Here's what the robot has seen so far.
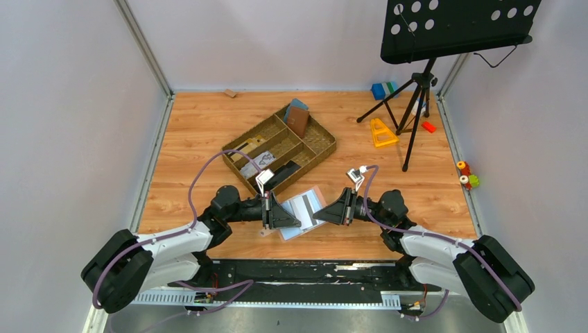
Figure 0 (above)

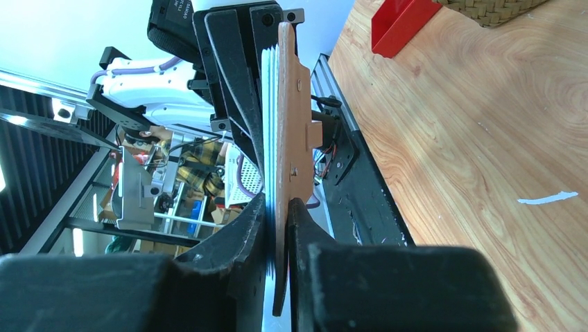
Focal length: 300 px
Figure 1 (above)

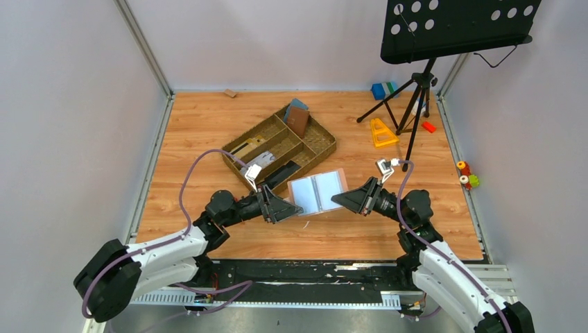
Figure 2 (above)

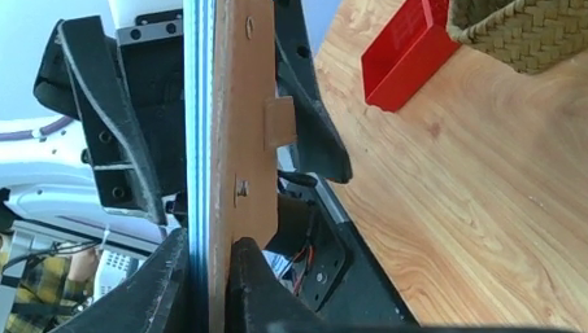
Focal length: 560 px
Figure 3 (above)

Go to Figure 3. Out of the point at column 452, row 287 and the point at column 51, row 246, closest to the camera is the point at column 452, row 287.
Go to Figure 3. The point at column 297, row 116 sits 11.1 in from the camera.
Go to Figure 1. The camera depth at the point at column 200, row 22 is 8.1 in.
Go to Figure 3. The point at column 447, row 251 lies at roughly 15.8 in from the camera.
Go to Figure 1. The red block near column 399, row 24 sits 14.1 in from the camera.
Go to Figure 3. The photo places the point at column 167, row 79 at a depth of 12.2 in.
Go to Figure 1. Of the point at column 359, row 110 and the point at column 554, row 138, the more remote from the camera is the point at column 359, row 110.
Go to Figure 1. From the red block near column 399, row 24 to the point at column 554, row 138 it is 9.1 in.
